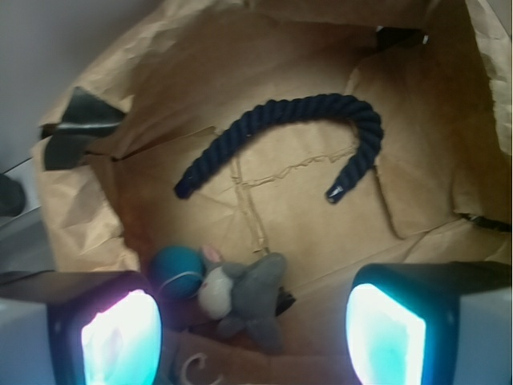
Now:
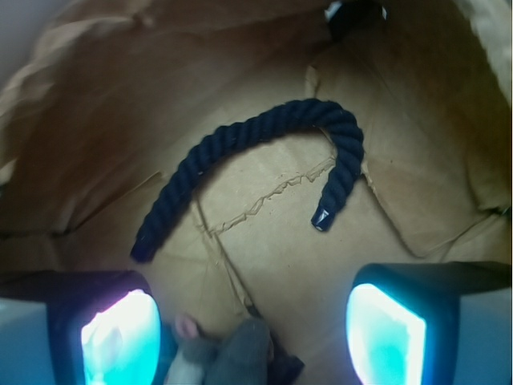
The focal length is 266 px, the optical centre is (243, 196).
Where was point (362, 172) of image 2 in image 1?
[374, 164]
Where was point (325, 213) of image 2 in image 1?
[339, 190]
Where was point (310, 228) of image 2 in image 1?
[323, 198]
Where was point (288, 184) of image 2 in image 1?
[313, 160]
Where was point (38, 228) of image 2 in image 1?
[105, 152]
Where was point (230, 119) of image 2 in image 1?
[277, 94]
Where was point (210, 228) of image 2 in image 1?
[243, 182]
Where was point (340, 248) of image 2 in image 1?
[342, 218]
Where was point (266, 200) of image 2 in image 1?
[293, 169]
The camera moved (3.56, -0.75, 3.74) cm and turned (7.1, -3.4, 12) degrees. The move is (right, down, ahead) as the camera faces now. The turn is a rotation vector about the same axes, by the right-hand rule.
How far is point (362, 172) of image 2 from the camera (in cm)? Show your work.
Same point in image 1: (374, 164)
Lens distortion: small
Without the rotation = (374, 164) rotated by (-7.1, 3.4, -12) degrees = (386, 168)
Shift in x = 386 − 362 = 24 px
Pixels from centre = 386 − 243 = 143 px
Depth = (focal length × move right − pixels from centre × move ahead) / shift = (266 × 3.56 − 143 × 3.74) / 24 = (946.96 − 534.82) / 24 = 412.14 / 24 = 17.2 cm
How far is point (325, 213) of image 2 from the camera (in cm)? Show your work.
Same point in image 1: (339, 190)
Lens distortion: small
Without the rotation = (339, 190) rotated by (-7.1, 3.4, -12) degrees = (357, 201)
Shift in x = 357 − 325 = 32 px
Pixels from centre = 357 − 243 = 114 px
Depth = (focal length × move right − pixels from centre × move ahead) / shift = (266 × 3.56 − 114 × 3.74) / 32 = (946.96 − 426.36) / 32 = 520.6 / 32 = 16.3 cm
